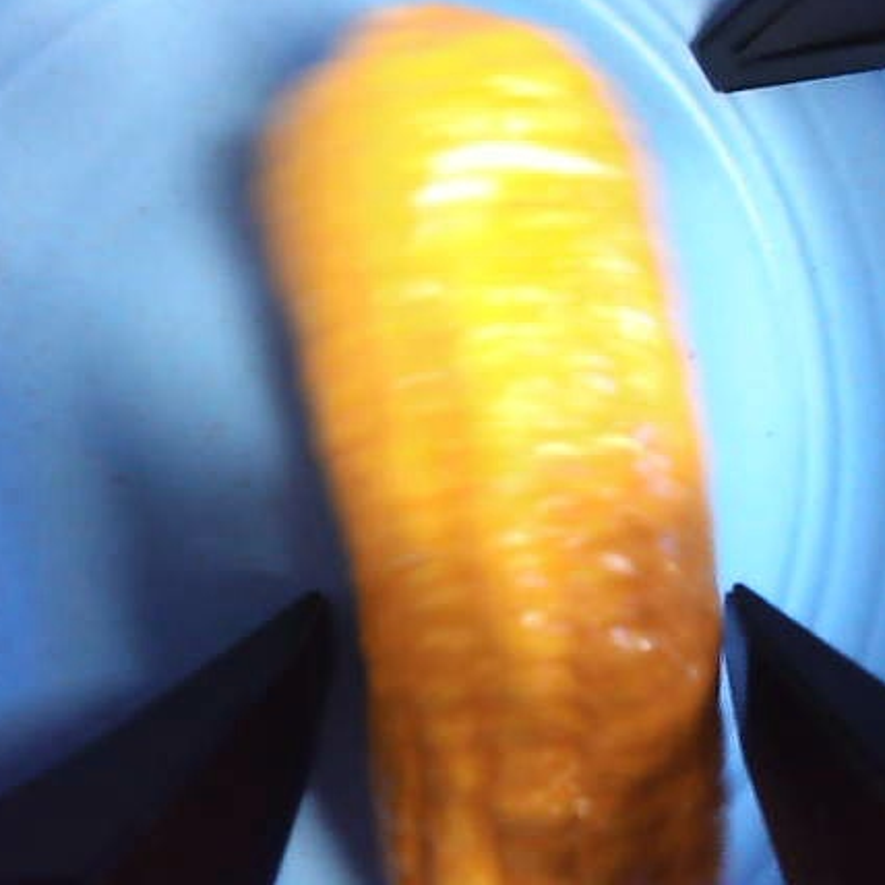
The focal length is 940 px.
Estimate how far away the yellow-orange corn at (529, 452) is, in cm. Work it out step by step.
True size ≈ 4.7 cm
Endpoints: (332, 490), (696, 420)
Size in the image = √((696 − 332)² + (490 − 420)²) = 371 px
Distance from the camera = focal length × true size ÷ size in the image = 940 × 4.7 ÷ 371 = 11.9 cm
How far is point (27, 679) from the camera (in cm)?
12.7
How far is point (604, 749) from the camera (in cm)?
10.4
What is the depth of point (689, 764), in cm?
10.8
